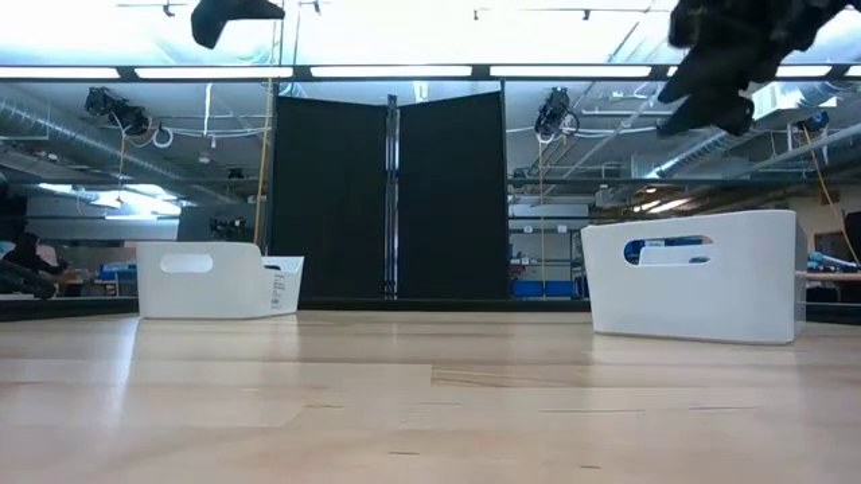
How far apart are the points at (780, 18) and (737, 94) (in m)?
0.119
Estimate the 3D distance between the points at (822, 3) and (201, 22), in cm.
61.5
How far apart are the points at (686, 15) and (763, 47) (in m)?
0.075
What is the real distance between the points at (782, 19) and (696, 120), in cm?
10.3
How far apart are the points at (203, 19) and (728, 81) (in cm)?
58.2
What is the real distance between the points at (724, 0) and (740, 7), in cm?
6.0
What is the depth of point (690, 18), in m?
0.420
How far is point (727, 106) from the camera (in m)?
0.418
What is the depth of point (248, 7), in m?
0.505
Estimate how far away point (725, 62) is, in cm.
35.6
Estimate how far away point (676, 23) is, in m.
0.434
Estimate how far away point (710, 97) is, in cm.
42.8
